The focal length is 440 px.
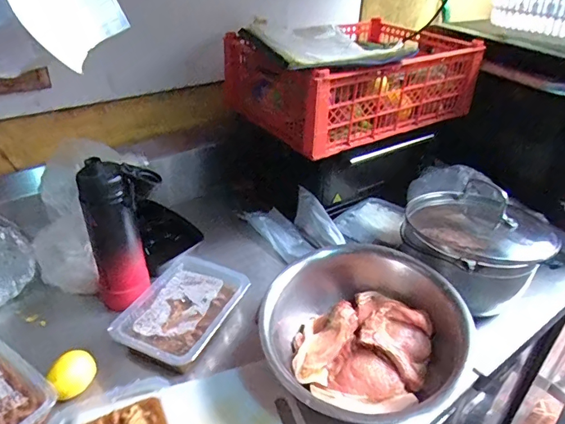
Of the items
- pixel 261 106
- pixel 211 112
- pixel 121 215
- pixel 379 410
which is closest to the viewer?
pixel 379 410

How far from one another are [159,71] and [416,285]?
1.954ft

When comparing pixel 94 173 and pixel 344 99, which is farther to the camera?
pixel 344 99

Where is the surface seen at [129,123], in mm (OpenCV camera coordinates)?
(-292, -167, 838)

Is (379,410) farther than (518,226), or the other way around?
(518,226)

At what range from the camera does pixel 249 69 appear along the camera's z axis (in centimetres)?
81.6

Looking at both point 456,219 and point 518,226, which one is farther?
point 456,219

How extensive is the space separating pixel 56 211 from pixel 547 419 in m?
1.607

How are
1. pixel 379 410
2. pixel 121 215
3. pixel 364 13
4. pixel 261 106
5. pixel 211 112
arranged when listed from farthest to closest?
pixel 364 13 > pixel 211 112 > pixel 261 106 > pixel 121 215 > pixel 379 410

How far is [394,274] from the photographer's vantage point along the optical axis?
667 mm

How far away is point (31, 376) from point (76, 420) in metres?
0.082

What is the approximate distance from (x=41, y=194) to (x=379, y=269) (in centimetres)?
56.8

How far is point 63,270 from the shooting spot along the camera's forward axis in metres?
0.721

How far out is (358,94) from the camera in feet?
2.428

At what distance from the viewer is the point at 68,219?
0.702 metres

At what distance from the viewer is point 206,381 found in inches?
23.22

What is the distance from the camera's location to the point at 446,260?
656 mm

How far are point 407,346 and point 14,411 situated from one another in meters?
0.503

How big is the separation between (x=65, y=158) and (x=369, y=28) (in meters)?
0.696

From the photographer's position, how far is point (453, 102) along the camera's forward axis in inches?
35.48

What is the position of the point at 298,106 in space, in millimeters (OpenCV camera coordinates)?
(26, -175, 727)

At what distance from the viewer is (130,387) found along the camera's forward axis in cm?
55.0

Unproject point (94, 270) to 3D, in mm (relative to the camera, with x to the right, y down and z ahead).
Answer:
(-296, 92, 695)
